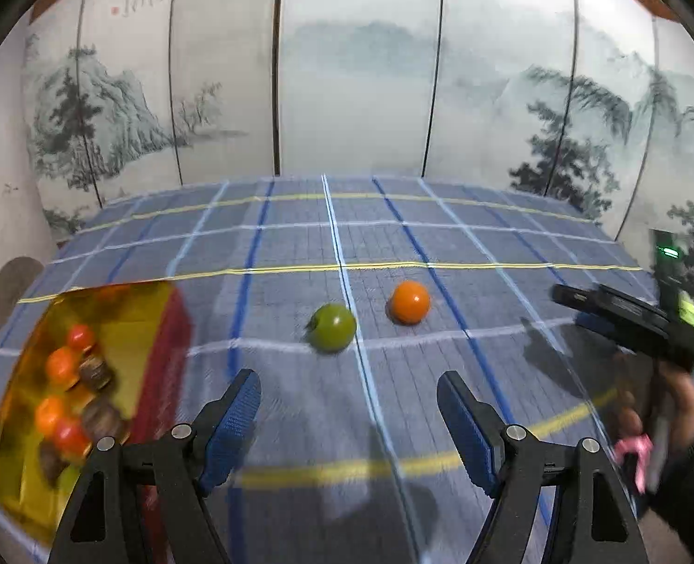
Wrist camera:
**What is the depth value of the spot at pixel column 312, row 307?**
~0.273 m

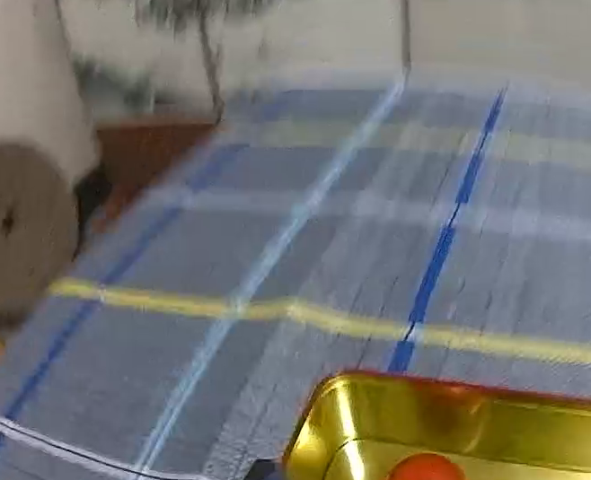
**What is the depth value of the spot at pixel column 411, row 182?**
~0.397 m

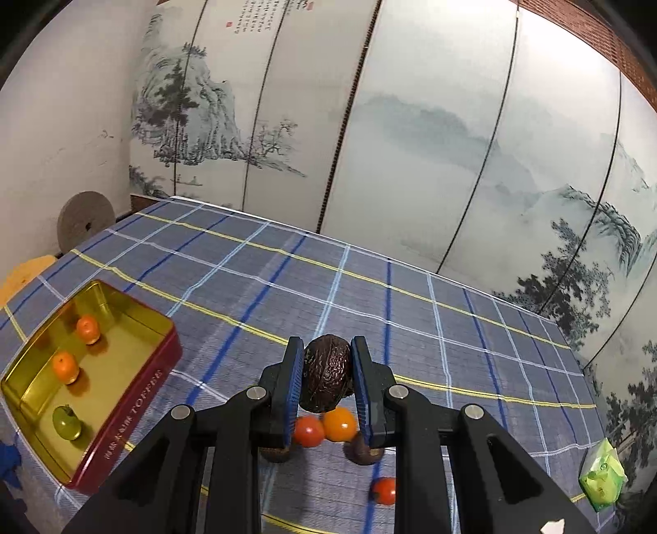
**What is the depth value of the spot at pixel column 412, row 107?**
~0.661 m

